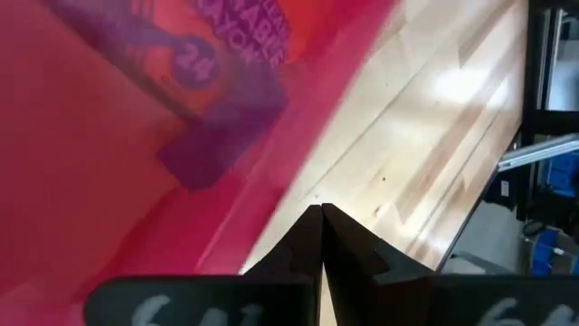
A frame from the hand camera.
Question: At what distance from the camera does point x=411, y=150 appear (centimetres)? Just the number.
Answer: 27.8

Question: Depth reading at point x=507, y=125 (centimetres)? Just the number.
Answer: 47.5

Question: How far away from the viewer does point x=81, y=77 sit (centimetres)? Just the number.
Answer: 10.9

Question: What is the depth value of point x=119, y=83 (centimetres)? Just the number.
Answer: 11.7

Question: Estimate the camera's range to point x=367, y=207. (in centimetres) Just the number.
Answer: 25.0

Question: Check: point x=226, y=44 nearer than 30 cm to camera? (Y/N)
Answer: Y

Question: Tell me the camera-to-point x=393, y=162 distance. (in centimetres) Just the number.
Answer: 26.0

